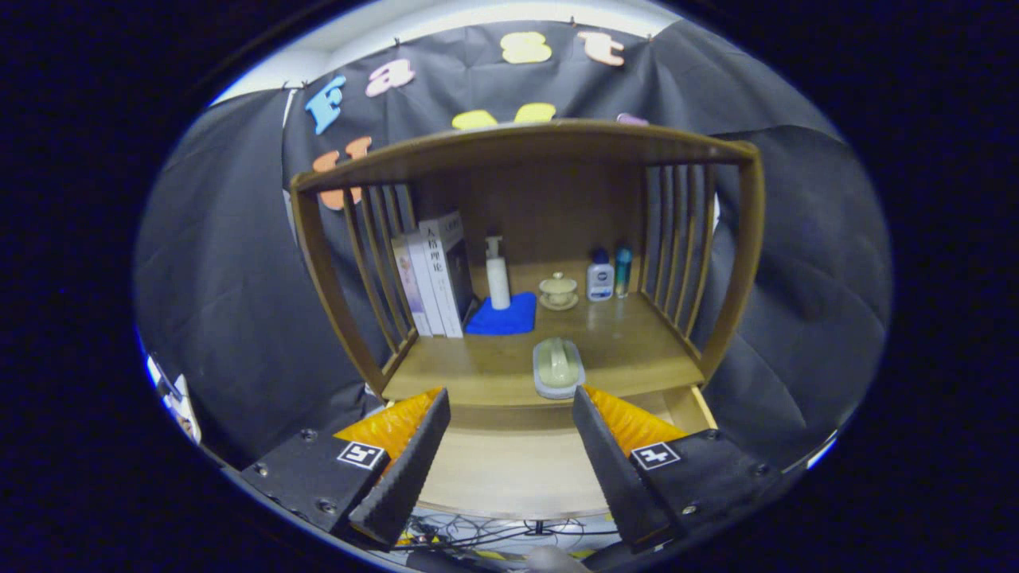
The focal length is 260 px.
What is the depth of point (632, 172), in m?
0.474
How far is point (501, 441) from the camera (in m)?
0.360
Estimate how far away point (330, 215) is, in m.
0.797
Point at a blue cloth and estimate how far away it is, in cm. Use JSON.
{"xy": [511, 321], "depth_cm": 52.9}
